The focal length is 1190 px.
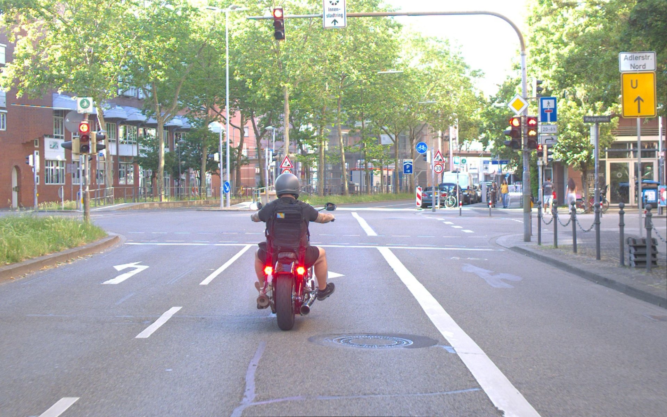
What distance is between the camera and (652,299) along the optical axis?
1582 cm

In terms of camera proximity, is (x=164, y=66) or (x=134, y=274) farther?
(x=164, y=66)

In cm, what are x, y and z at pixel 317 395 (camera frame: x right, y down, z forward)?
(-10, 137, 859)

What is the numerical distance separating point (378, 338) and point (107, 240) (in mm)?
15628

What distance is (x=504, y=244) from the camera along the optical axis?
29162 mm

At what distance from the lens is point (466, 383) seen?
9209 millimetres

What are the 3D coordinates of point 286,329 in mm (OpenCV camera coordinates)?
(-445, 1230, 11755)

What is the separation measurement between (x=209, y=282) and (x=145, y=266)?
3.43m

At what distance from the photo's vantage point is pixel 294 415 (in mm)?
7914

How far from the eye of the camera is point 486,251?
26239mm

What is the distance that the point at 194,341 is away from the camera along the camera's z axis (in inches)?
454

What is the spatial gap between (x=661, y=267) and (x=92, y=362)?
11242 mm

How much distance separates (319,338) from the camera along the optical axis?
11.7 meters

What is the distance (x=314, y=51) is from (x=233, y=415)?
60.7 meters

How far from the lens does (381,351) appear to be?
10.8 m

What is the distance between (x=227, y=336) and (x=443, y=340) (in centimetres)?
212

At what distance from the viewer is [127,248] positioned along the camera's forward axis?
85.6ft

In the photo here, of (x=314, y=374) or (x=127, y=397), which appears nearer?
(x=127, y=397)

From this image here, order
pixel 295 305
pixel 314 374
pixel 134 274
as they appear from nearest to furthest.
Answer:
pixel 314 374 → pixel 295 305 → pixel 134 274

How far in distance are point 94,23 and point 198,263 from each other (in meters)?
52.1

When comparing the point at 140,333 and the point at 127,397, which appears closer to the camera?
the point at 127,397

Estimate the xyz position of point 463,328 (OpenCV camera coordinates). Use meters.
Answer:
(1.39, 1.30, 12.51)

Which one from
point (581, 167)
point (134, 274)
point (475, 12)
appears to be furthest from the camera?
point (581, 167)
